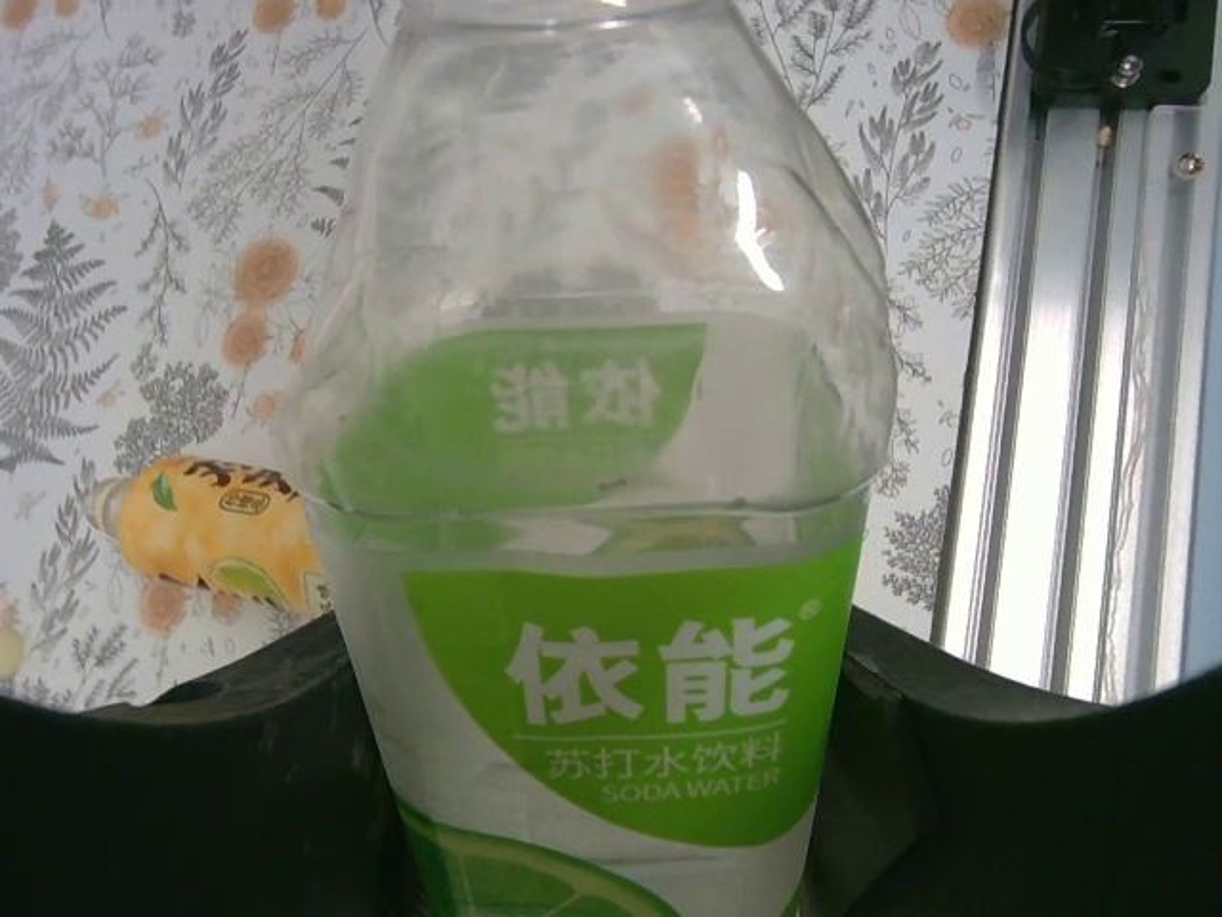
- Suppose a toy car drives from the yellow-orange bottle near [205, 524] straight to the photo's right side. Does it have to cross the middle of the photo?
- yes
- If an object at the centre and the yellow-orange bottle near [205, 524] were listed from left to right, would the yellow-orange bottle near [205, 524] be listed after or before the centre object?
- before
